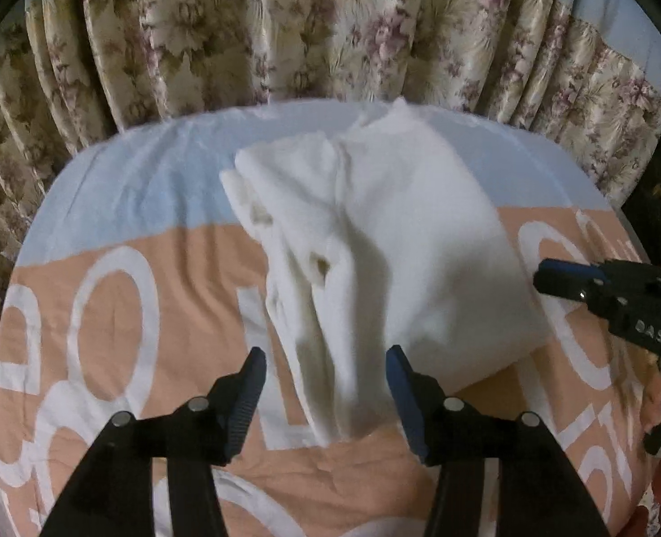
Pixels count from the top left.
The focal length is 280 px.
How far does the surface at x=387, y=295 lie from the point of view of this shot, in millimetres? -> 146mm.
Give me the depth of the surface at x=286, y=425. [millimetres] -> 141mm.
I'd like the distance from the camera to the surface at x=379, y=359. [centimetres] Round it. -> 13cm.
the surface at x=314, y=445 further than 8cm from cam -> Yes.
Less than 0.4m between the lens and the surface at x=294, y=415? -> Yes.
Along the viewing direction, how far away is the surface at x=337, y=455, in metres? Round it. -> 0.13m.
